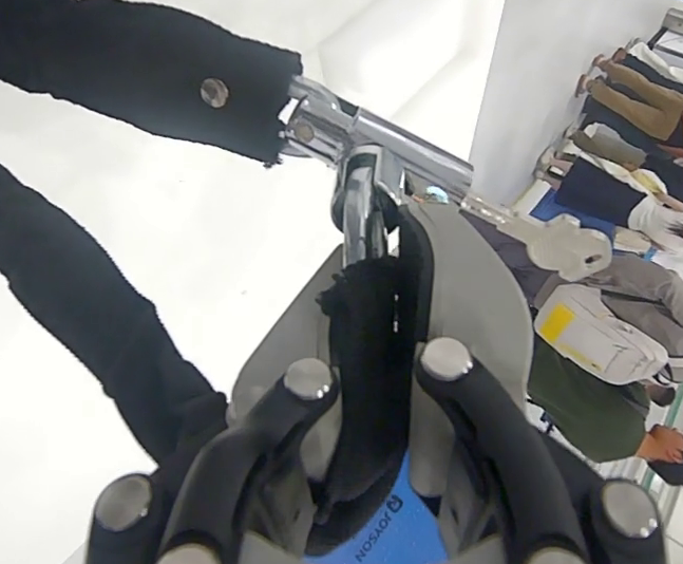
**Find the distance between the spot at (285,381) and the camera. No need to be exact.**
0.09 metres

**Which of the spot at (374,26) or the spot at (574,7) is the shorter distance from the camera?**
the spot at (374,26)

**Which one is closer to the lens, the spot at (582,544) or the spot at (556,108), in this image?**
the spot at (582,544)

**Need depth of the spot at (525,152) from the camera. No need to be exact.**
3.71 metres

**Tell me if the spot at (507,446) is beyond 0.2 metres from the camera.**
no

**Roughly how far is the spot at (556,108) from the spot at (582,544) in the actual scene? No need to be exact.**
4.28 metres

